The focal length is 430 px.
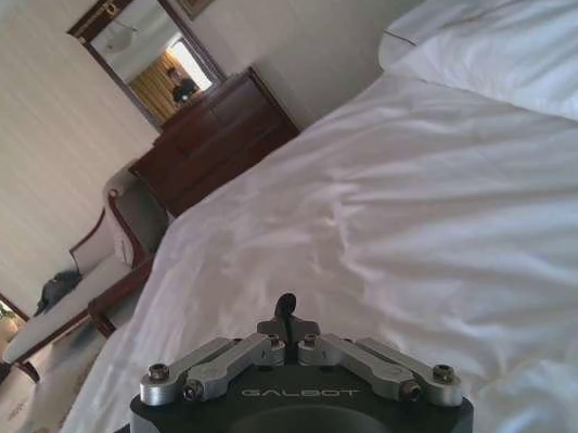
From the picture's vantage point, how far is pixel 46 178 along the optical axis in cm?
356.9

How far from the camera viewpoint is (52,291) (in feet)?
11.659

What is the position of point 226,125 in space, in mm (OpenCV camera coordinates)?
(-446, -642, 3007)

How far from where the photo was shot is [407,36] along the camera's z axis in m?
1.213

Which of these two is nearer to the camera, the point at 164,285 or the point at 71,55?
the point at 164,285

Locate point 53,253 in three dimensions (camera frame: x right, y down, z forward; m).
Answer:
(-2.202, 0.346, 3.833)

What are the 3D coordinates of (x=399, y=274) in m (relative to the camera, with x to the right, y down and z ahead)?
(0.148, 0.078, 0.576)

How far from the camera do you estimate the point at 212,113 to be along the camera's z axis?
9.755ft

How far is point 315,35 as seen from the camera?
10.692 feet

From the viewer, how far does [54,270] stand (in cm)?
390.2

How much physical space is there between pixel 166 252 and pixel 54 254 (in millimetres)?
2969

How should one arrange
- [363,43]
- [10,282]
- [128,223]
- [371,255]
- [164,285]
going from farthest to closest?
[10,282], [363,43], [128,223], [164,285], [371,255]

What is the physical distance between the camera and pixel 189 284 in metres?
1.014

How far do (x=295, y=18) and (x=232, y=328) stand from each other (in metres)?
2.983

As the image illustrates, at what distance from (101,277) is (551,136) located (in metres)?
3.296

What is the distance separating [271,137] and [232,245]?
2082mm

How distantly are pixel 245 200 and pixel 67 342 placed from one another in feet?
11.290

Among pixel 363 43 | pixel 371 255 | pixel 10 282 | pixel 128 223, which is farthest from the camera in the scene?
pixel 10 282

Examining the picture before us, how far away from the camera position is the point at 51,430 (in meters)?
2.513

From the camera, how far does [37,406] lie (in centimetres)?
301.8

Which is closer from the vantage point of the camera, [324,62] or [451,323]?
[451,323]

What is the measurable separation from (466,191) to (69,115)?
3523 millimetres

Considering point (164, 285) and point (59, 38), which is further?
point (59, 38)
